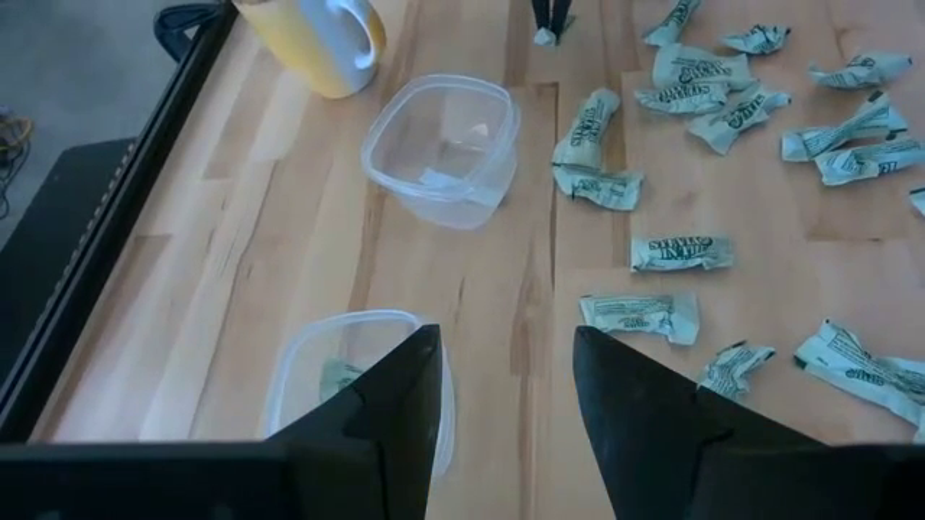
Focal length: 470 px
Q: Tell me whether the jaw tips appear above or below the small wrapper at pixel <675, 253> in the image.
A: Below.
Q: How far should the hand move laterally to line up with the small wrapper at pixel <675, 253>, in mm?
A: 100 mm to the right.
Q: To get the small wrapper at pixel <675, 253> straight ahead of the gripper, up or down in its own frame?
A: Down.
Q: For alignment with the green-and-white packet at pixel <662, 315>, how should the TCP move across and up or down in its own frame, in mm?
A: 89 mm to the right; 50 mm down.
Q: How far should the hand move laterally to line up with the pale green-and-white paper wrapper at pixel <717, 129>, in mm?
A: 140 mm to the right.
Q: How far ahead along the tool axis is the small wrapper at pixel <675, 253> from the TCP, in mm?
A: About 139 mm.
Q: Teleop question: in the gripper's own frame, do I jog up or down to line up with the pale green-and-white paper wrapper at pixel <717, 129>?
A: Up.
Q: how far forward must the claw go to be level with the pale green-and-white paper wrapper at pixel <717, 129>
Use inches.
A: About 7.7 in.
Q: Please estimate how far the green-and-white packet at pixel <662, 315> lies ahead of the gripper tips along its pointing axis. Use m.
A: About 0.118 m.
